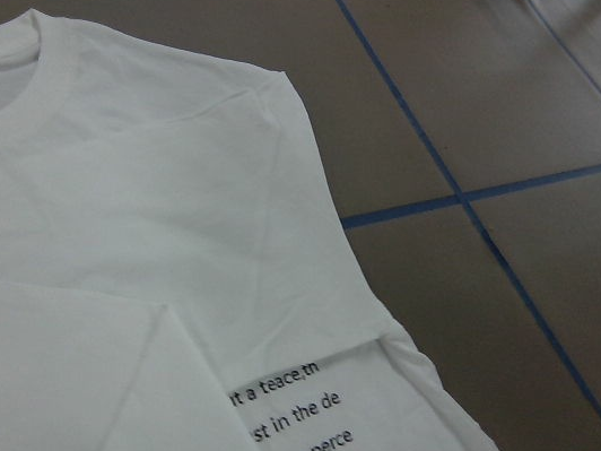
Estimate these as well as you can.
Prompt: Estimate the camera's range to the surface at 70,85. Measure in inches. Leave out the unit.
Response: 15

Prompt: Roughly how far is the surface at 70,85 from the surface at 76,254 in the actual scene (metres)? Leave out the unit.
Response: 0.14

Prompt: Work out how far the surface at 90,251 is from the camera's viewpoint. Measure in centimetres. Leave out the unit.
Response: 32

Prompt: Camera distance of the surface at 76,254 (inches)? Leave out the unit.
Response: 12

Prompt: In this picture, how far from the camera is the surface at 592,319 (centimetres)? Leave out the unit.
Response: 49

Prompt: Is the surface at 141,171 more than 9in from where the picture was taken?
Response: yes

